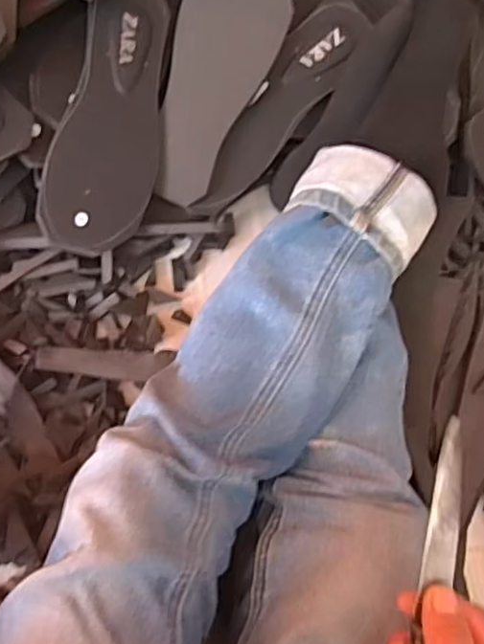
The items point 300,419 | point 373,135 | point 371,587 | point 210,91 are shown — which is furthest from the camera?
point 210,91

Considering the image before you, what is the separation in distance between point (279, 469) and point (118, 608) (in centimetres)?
15.1

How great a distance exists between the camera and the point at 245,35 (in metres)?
0.612

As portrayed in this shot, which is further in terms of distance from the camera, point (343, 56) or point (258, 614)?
point (343, 56)

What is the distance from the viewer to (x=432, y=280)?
0.631 m

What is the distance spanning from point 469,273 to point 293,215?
21.2cm

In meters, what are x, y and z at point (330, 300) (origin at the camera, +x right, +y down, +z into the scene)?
(0.066, -0.016, 0.494)

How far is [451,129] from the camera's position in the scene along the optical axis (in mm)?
648

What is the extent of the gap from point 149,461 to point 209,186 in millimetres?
307

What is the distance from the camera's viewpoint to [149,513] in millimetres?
383

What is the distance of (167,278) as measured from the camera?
24.92 inches

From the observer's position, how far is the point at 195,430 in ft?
1.397

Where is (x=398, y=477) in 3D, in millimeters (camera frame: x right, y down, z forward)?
(109, 111, 460)

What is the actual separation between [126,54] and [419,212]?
0.300m

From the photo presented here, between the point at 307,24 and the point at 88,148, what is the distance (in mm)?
249

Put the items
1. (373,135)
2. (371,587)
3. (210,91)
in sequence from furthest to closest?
(210,91) → (373,135) → (371,587)

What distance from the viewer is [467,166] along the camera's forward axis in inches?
25.21

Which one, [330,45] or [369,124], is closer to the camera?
[369,124]

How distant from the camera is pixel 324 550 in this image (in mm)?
419

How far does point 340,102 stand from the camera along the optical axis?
1.956ft

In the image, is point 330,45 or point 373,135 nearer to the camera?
point 373,135

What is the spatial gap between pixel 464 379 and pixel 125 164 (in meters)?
0.367

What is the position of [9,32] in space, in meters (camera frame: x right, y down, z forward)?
(-0.190, -0.237, 0.500)
